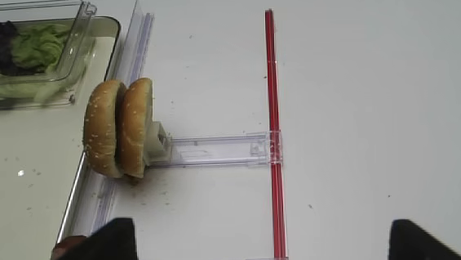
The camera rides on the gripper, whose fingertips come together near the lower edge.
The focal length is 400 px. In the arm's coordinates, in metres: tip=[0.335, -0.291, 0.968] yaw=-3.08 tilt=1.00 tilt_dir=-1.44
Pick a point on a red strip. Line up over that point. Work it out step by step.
Red strip: pixel (280, 241)
Where the gripper would land: below the image
Offset right in the image ≈ -0.005 m
Offset up in the image ≈ 0.087 m
Image right, in the arm's axes = (cos(yaw), sin(yaw)) = (cos(-3.08), sin(-3.08)) = (-0.998, -0.062)
Image up, in the arm's axes = (-sin(yaw), cos(yaw)) = (0.062, -0.998)
Move = offset right * image right + offset up * image up = -0.005 * (-0.998, -0.062) + 0.087 * (0.062, -0.998) = (0.010, -0.087) m
Target = tip + move = (0.335, -0.291) + (0.010, -0.087) = (0.345, -0.378) m
Distance to move = sqrt(0.010^2 + (-0.087)^2) = 0.088 m
Lined up already (within 0.02 m)? 0.088 >= 0.02, so no
